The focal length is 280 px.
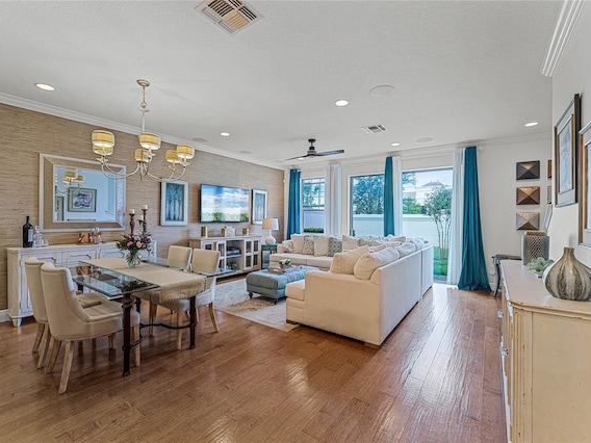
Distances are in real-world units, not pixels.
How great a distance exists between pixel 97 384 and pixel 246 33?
2.99 m

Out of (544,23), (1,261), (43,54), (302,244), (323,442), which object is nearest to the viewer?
(323,442)

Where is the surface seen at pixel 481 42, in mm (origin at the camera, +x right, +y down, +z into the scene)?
(1489, -1439, 2270)

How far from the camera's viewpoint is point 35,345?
2.68 metres

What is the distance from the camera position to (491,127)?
4497 millimetres

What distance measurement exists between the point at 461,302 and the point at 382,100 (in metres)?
3.35

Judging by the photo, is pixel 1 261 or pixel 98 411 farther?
pixel 1 261

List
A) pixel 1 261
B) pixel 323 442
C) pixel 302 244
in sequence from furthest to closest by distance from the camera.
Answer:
pixel 302 244 → pixel 1 261 → pixel 323 442

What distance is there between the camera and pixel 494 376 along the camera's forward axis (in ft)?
7.78

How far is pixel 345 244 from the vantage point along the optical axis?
5.99 meters

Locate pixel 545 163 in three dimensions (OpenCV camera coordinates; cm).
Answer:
(433, -100, 490)

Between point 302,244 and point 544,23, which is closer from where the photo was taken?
point 544,23

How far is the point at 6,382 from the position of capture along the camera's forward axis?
7.31 feet

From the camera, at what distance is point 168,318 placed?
3634mm

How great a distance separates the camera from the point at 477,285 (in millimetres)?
5299

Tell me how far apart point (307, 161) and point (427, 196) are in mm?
3005

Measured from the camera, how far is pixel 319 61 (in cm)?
259

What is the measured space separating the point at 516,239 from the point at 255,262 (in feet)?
17.3

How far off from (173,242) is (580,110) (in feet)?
18.0

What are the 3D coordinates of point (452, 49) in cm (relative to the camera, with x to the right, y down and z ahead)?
(131, -144, 237)

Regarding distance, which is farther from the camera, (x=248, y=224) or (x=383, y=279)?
(x=248, y=224)

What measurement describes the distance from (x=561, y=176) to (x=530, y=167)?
350 centimetres

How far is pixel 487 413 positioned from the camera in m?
1.93
